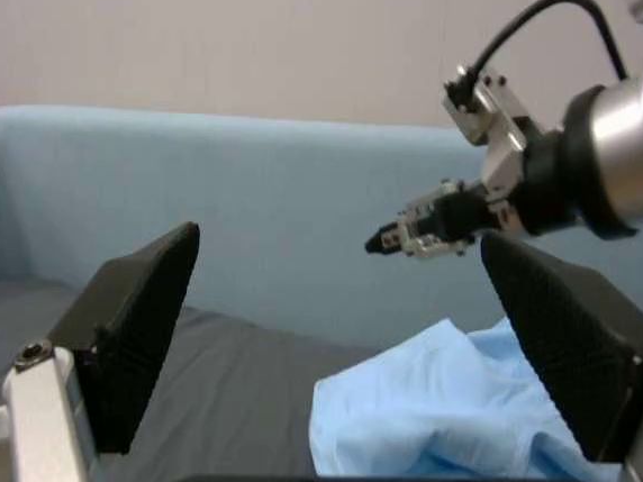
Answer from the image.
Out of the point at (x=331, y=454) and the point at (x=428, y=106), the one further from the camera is the point at (x=428, y=106).
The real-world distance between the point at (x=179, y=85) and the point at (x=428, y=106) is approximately 66 centimeters.
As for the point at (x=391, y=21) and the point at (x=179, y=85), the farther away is the point at (x=179, y=85).
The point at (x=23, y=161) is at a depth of 102 centimeters.
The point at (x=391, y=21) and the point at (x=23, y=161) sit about 106 centimeters from each other.
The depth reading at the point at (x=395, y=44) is 86 centimeters.
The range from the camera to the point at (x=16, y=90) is 110 centimeters.
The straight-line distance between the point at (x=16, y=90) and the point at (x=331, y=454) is 128 centimeters.
